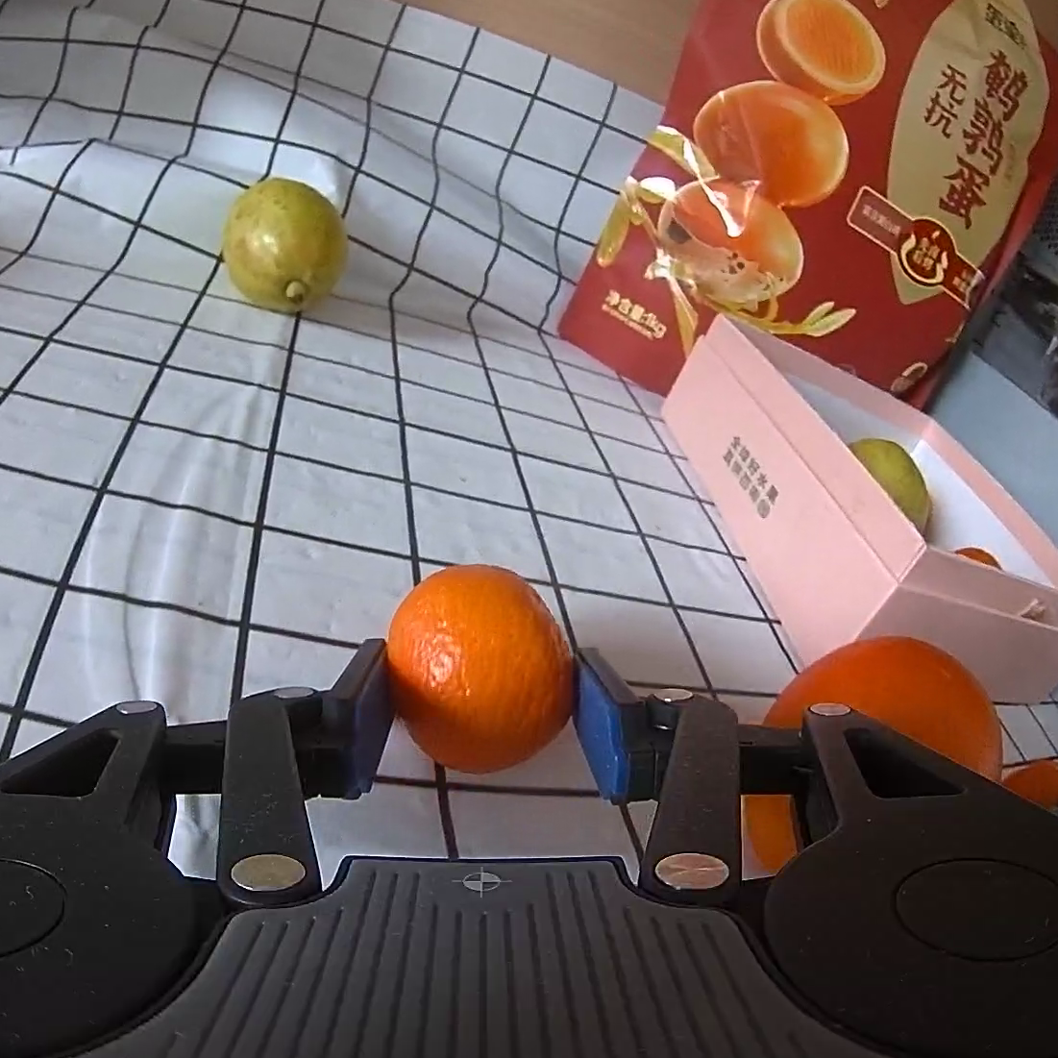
If the small orange @ (1045, 781) were moved to the other side of the large orange @ (479, 655), which way would it travel in the picture, left or right?
A: right
B: left
B
Is a small leftward camera yaw a good way to centre the small orange @ (1045, 781)?
A: no
B: yes
A
